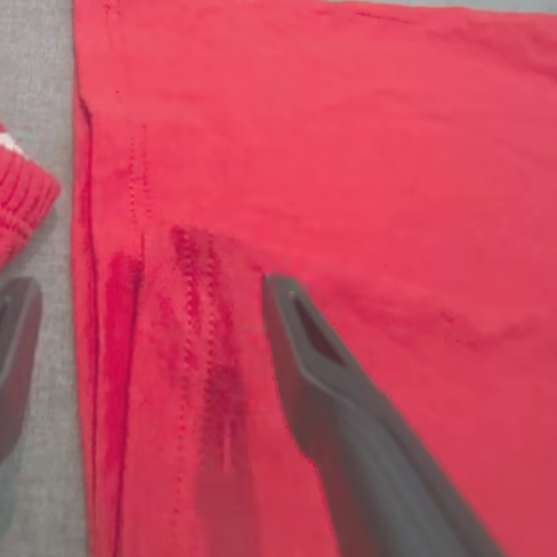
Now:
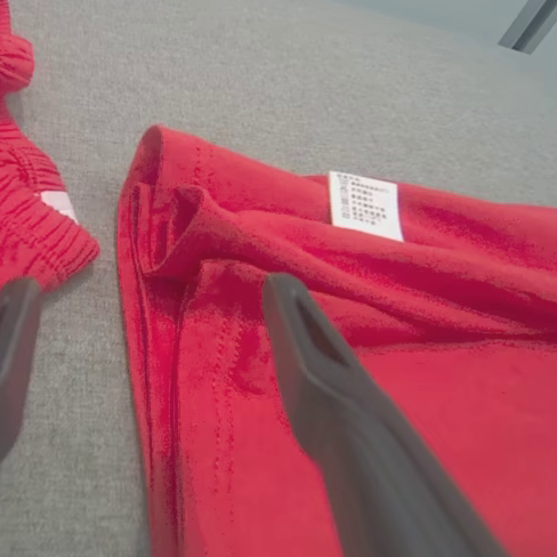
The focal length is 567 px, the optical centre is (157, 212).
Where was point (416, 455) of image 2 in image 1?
on the gripper
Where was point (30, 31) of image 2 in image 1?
out of view
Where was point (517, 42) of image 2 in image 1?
out of view
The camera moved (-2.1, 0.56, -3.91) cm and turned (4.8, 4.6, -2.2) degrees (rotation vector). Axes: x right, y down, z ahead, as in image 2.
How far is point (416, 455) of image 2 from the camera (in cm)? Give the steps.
In image 1: it moves with the camera, so can't triangulate
Depth by eye ~ 6.8 cm
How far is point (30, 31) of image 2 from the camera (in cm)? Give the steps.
In image 1: out of view, so can't triangulate
Depth by eye ~ 27.2 cm
